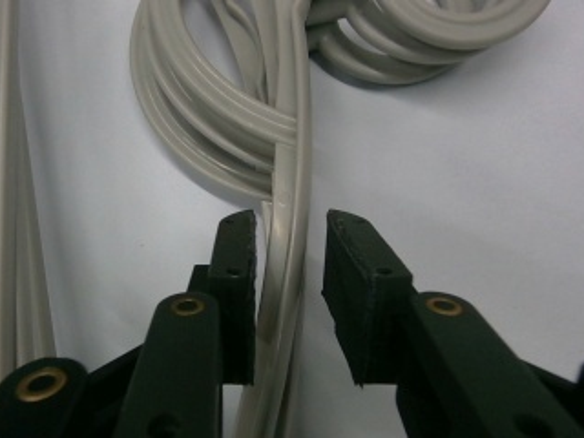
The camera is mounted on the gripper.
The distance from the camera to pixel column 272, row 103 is 0.112 meters.
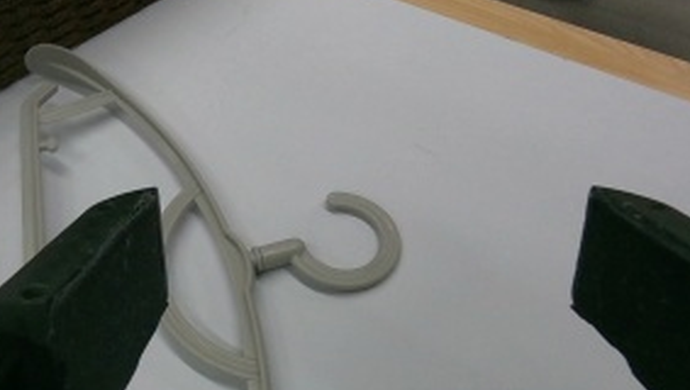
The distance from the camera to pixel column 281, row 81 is 0.381 meters.
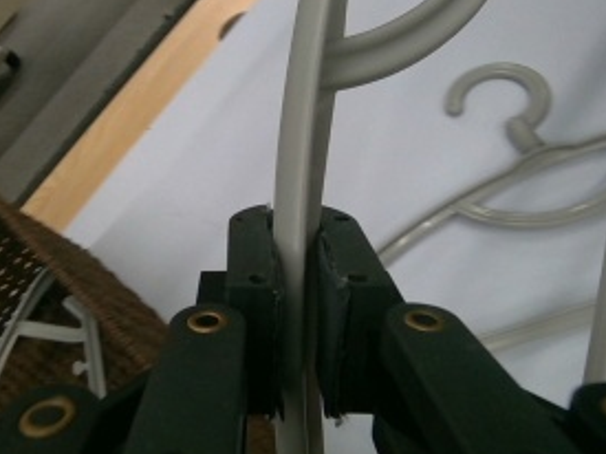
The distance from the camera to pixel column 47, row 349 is 0.357 meters.
